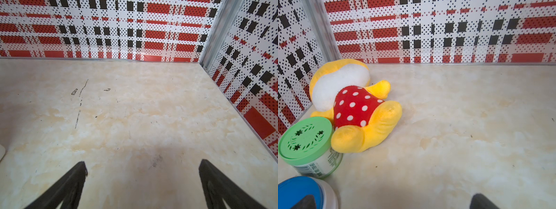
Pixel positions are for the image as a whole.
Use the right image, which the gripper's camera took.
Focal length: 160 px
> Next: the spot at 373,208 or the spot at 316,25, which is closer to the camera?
the spot at 373,208
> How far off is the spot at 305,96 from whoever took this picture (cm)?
37.6cm
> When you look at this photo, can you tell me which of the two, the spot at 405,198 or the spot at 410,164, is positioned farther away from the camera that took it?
the spot at 410,164
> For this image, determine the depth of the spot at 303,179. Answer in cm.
16.4cm
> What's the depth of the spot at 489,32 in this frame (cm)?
42.9cm
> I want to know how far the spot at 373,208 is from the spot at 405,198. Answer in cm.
3.9cm
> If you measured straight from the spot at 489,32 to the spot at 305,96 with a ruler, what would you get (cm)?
48.6cm
